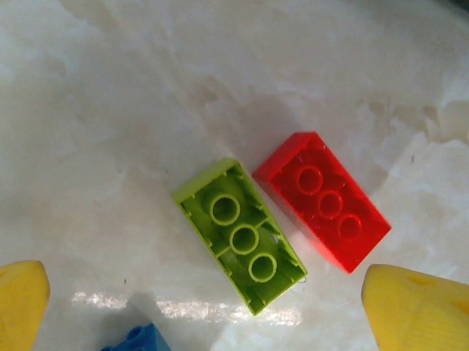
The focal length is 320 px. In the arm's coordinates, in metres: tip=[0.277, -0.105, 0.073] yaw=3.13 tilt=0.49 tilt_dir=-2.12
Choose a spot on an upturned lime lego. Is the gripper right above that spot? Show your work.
Upturned lime lego: at (240, 246)
Spot straight below the gripper: (171, 228)
Error right in the picture ≈ 0.028 m
Error up in the picture ≈ -0.006 m
Picture right, in the arm's axes = (cos(yaw), sin(yaw)) = (cos(3.13), sin(3.13)) = (-1.000, 0.012)
Picture up, in the arm's axes = (-sin(yaw), cos(yaw)) = (-0.012, -1.000)
Move = error right × picture right + error up × picture up = 0.028 × (-1.000, 0.012) + (-0.006) × (-0.012, -1.000) = (-0.028, 0.006) m
Target = tip + move = (0.277, -0.105) + (-0.028, 0.006) = (0.249, -0.099) m
Length of the move = √((-0.028)² + 0.006²) = 0.029 m
Lined up (within 0.02 m)? 0.029 ≥ 0.02, so no
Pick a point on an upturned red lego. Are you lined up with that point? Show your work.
Upturned red lego: at (322, 200)
Spot straight below the gripper: (171, 228)
Error right in the picture ≈ 0.069 m
Error up in the picture ≈ 0.014 m
Picture right, in the arm's axes = (cos(yaw), sin(yaw)) = (cos(3.13), sin(3.13)) = (-1.000, 0.012)
Picture up, in the arm's axes = (-sin(yaw), cos(yaw)) = (-0.012, -1.000)
Move = error right × picture right + error up × picture up = 0.069 × (-1.000, 0.012) + 0.014 × (-0.012, -1.000) = (-0.069, -0.013) m
Target = tip + move = (0.277, -0.105) + (-0.069, -0.013) = (0.208, -0.118) m
Length of the move = √((-0.069)² + (-0.013)²) = 0.070 m
Lined up (within 0.02 m)? 0.070 ≥ 0.02, so no
